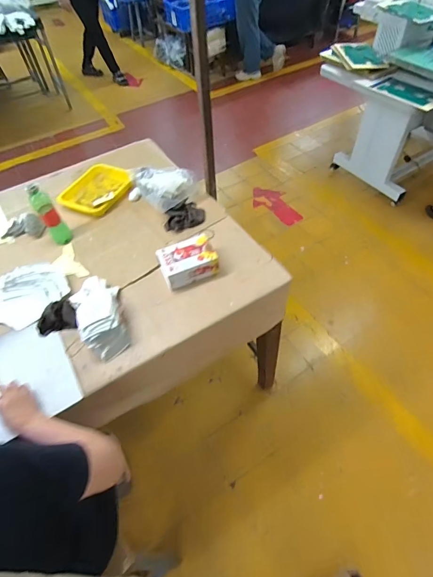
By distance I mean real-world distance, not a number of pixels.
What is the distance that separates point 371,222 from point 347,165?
388 mm

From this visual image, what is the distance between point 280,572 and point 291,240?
4.925ft

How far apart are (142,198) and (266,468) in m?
1.09

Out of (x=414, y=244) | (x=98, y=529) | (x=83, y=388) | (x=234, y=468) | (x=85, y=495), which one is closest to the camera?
(x=85, y=495)

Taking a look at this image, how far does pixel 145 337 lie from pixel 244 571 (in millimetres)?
878

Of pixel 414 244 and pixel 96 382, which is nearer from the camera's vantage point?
pixel 96 382

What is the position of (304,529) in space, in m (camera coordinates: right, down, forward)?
(0.303, 0.828, 1.199)

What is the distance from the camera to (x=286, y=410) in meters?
1.46

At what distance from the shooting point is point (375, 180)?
206.1 cm

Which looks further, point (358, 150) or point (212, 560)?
point (358, 150)

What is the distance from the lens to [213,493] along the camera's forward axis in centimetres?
129.6

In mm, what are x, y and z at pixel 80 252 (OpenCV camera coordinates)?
(-413, -110, 1057)

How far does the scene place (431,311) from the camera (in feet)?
5.49

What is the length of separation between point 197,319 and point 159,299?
0.12 meters

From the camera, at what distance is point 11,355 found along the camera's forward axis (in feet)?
2.81

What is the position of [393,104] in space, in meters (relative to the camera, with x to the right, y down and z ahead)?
(0.851, -0.885, 1.675)

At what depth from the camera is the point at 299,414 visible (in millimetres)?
1451

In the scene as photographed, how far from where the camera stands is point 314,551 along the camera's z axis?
1163 millimetres

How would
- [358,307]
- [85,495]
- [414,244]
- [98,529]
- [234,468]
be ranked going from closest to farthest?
[85,495], [98,529], [234,468], [358,307], [414,244]

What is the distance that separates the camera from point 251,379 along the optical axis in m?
1.52

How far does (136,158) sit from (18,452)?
1.09m

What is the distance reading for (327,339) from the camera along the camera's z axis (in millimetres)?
1641

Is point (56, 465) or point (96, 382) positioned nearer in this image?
point (56, 465)
